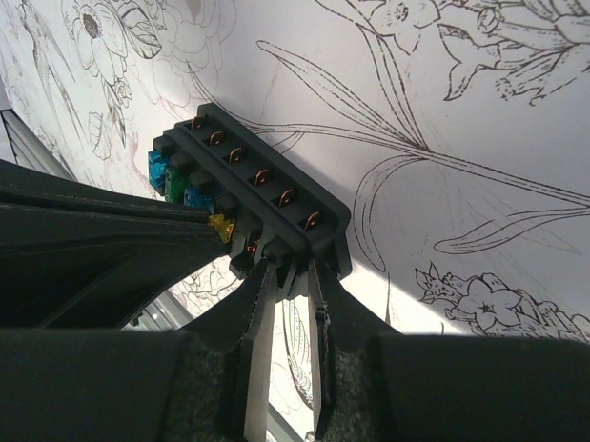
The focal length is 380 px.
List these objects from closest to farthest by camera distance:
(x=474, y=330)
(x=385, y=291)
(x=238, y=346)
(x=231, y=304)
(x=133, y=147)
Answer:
(x=238, y=346) < (x=231, y=304) < (x=474, y=330) < (x=385, y=291) < (x=133, y=147)

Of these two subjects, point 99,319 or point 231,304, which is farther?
point 99,319

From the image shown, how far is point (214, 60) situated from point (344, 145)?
8.1 cm

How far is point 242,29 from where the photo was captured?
153 millimetres

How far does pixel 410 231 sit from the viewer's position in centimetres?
13.0

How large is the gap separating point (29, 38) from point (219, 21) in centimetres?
31.4

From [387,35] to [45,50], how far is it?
1.166 ft

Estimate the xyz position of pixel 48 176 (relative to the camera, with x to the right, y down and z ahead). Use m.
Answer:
(-0.079, -0.014, 0.119)

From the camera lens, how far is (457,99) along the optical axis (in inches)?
4.11

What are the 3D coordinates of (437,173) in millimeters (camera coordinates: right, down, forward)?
(44, -15, 116)

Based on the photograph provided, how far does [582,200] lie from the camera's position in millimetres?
92

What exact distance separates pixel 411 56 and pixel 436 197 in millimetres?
43

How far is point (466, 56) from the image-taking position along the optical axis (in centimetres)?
9.9

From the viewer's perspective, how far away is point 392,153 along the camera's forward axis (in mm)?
125

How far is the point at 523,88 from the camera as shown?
0.303 feet

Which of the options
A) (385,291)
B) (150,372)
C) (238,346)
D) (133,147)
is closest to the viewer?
(150,372)

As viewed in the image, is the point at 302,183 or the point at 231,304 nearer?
the point at 231,304

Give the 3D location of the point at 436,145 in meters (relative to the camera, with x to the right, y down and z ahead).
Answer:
(0.043, -0.023, 0.113)

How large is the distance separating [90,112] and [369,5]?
279 mm

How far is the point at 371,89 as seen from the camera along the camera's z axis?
12.2 centimetres

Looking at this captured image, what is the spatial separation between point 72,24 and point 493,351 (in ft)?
1.116

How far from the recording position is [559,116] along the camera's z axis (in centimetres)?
8.9

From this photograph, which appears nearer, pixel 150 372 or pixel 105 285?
pixel 150 372
